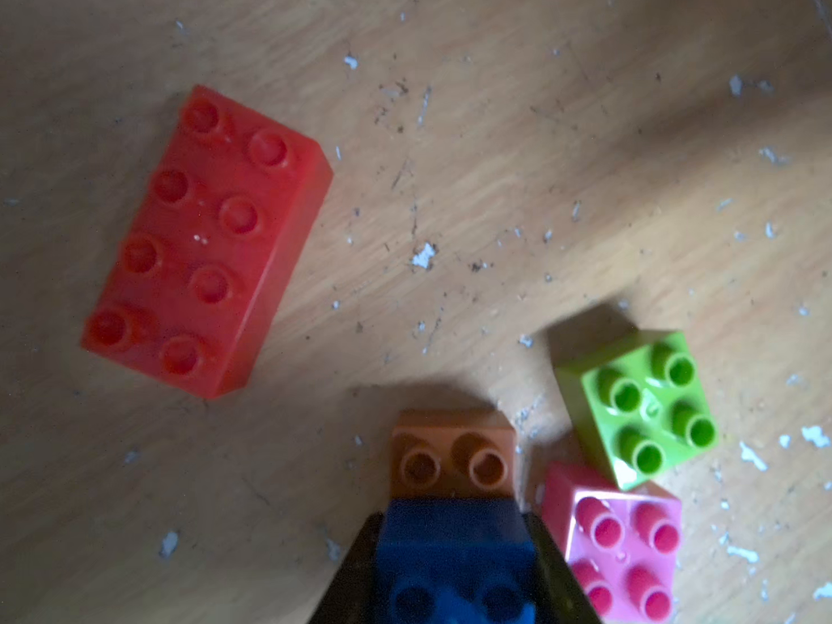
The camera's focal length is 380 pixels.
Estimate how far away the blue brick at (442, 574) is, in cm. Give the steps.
Real size ≈ 3.0 cm
Opposite edges: (376, 574), (535, 575)
Size in pixels = sqrt((535 - 376)^2 + (575 - 574)^2) = 159 px
Depth = focal length * real size / size in pixels = 380 * 3.0 / 159 = 7.2 cm
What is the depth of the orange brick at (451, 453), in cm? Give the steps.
Real size ≈ 2.9 cm
Opposite edges: (391, 453), (514, 453)
Size in pixels = 514 - 391 = 123 px
Depth = focal length * real size / size in pixels = 380 * 2.9 / 123 = 9.0 cm
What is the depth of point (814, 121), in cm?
12.7
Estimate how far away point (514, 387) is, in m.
0.114
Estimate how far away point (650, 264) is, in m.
0.119
